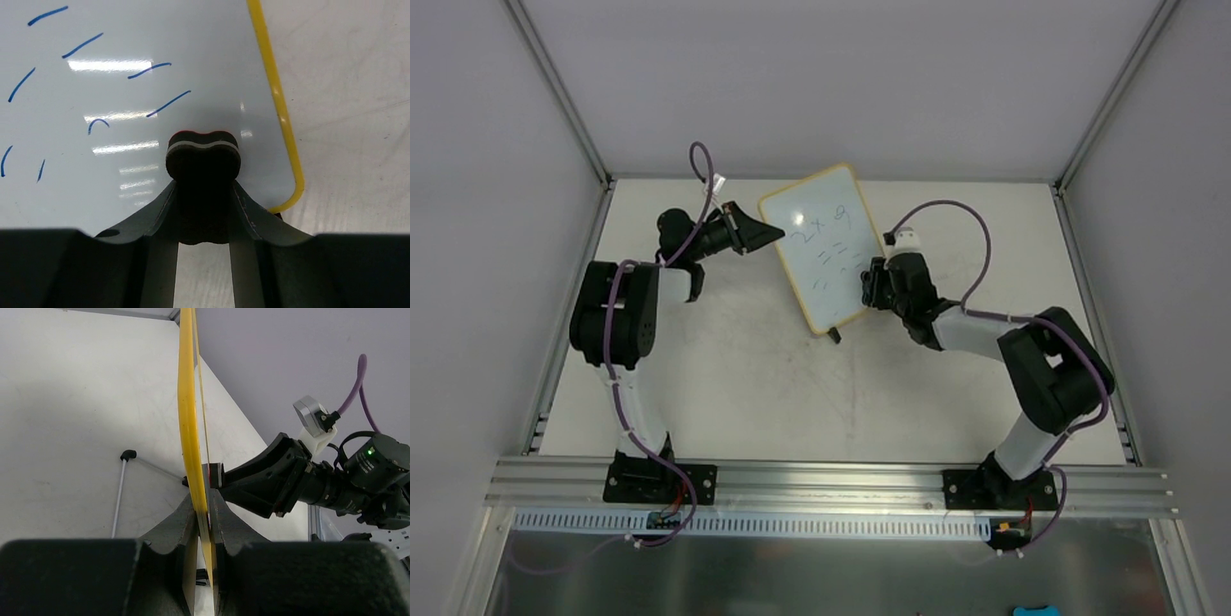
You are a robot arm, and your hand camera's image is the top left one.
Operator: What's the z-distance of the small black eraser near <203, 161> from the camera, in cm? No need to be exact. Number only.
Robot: 13
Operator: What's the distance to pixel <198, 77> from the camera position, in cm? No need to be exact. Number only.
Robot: 22
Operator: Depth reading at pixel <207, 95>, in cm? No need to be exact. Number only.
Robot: 22
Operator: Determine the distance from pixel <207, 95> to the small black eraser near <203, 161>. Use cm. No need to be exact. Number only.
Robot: 10
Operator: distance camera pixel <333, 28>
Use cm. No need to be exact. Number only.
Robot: 20
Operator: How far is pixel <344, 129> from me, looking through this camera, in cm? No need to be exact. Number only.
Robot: 19
